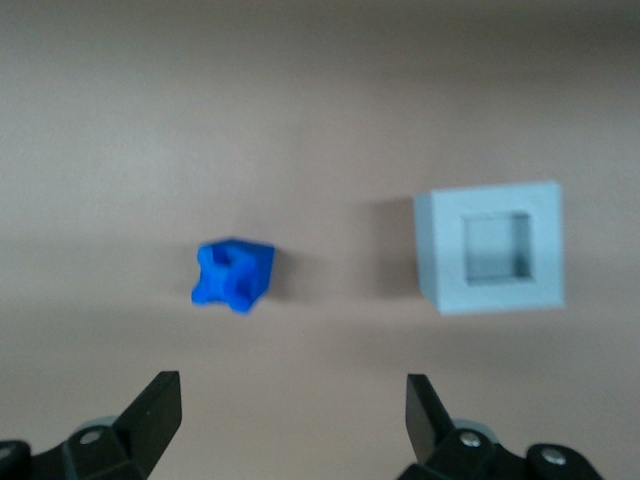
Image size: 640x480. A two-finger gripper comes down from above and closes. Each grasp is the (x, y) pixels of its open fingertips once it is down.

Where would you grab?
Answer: [[198, 236], [264, 313]]

